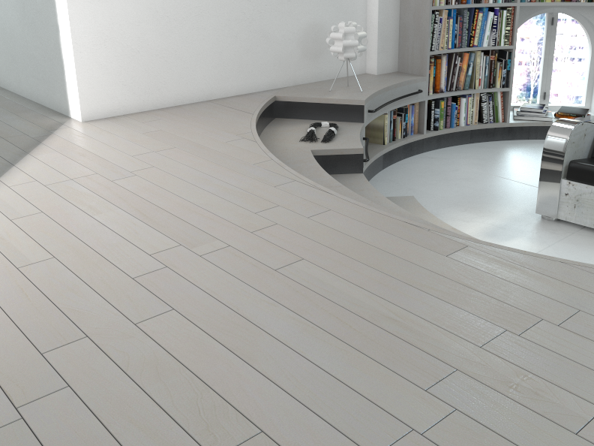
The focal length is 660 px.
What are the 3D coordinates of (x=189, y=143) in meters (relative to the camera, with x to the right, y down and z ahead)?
(-0.62, -0.46, 3.83)

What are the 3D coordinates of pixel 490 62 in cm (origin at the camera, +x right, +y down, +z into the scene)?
(178, -147, 598)

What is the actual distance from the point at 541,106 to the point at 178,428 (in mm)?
5712

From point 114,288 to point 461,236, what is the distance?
4.21 ft

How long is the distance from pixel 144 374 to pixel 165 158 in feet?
6.34

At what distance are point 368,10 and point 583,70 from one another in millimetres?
19820

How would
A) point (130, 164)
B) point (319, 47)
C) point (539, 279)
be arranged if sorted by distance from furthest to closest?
point (319, 47) > point (130, 164) > point (539, 279)

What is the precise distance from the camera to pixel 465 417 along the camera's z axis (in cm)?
160

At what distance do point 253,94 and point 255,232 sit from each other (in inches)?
103

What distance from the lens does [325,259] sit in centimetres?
239

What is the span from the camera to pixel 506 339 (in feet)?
6.22

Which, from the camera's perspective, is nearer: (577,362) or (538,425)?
(538,425)

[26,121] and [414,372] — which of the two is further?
[26,121]

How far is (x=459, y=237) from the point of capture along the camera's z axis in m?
2.54

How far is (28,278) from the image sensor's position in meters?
2.31

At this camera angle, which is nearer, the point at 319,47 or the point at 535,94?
the point at 319,47

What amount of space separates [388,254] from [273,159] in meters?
1.26

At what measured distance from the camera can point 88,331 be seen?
6.53 ft

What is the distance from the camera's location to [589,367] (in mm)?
1760

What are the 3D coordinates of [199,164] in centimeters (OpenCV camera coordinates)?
(-50, -30, 344)

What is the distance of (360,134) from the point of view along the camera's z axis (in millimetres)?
4682

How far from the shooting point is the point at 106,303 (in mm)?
2138

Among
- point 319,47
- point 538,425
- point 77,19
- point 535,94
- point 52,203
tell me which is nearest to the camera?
point 538,425
